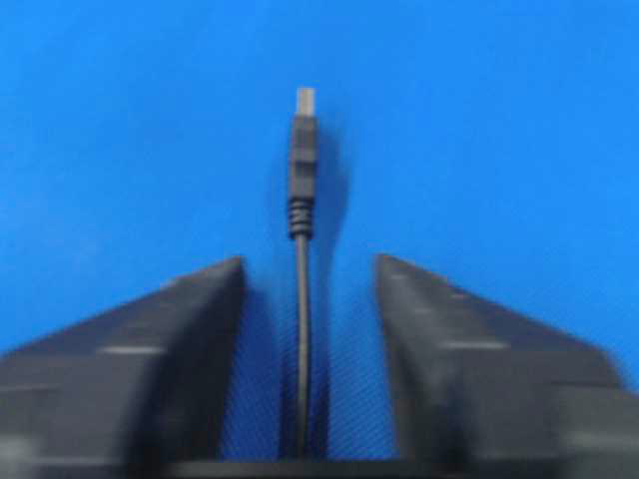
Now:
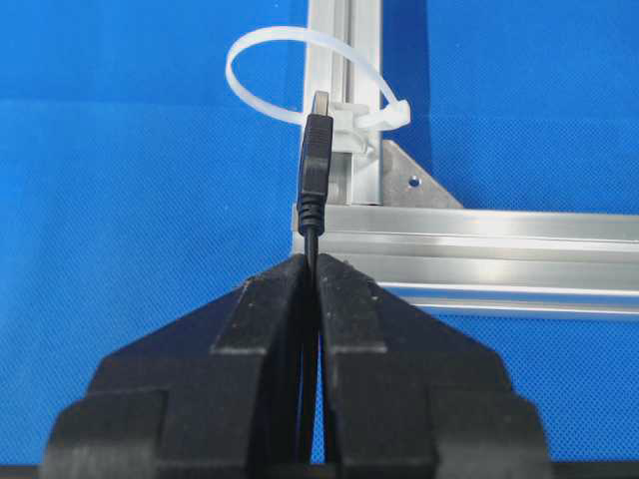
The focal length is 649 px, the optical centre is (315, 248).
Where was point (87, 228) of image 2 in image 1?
out of view
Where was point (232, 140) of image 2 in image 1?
out of view
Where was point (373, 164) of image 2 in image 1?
out of view
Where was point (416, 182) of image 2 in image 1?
out of view
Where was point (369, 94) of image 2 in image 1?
out of view
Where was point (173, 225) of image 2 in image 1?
out of view
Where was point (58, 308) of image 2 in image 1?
out of view
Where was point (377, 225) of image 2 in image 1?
out of view
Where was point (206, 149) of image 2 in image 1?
out of view
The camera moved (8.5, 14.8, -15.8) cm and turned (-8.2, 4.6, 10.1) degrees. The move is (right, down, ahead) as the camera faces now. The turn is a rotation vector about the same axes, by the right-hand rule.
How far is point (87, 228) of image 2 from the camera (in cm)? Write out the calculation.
Same point in image 1: out of view, so can't triangulate
Depth ≈ 25.7 cm
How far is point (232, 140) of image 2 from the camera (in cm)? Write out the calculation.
Same point in image 1: out of view, so can't triangulate
Depth ≈ 27.3 cm
